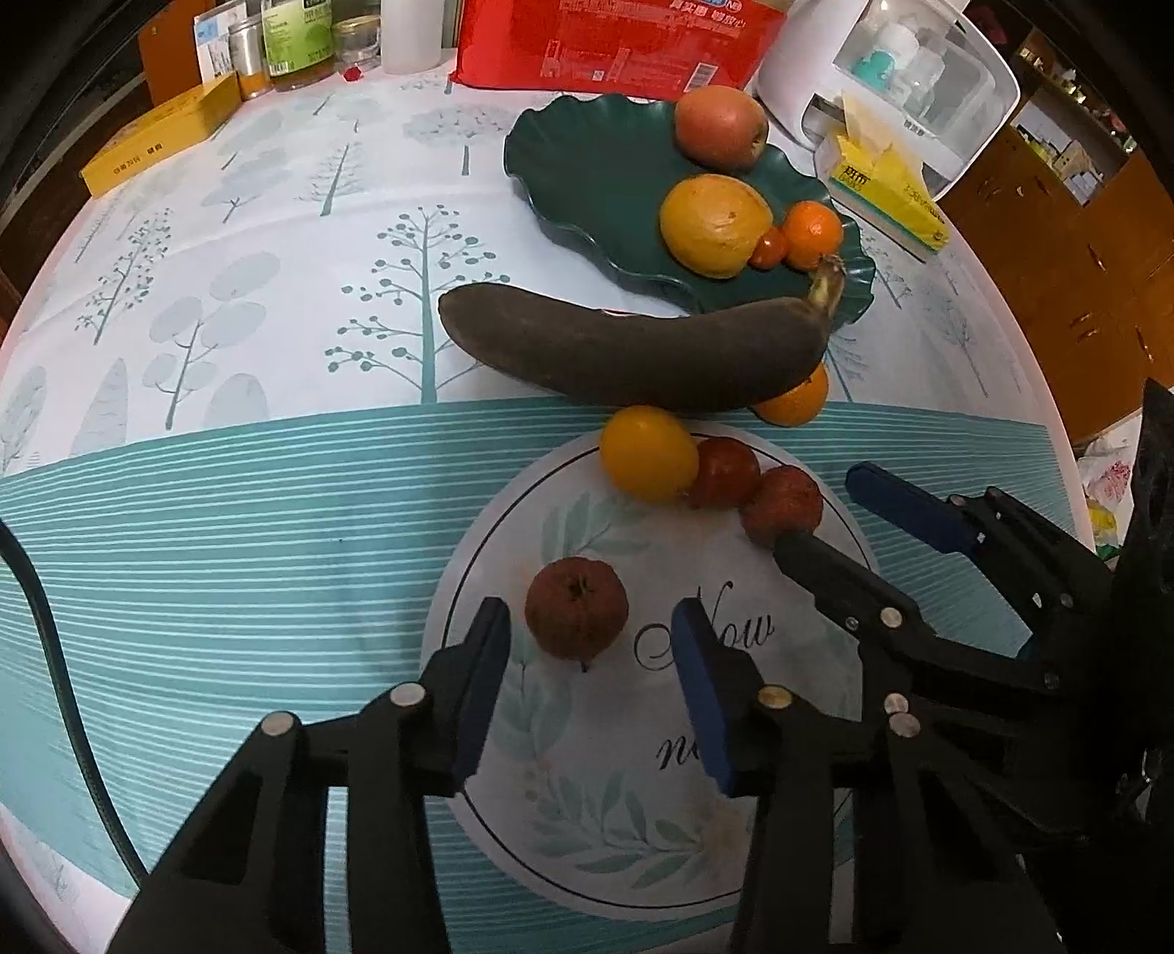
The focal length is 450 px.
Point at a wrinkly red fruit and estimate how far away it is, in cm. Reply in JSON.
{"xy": [578, 617], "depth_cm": 12.6}
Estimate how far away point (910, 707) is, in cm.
7.3
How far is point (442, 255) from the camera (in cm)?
18.9
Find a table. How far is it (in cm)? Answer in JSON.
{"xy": [221, 514], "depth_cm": 13.3}
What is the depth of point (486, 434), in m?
0.165
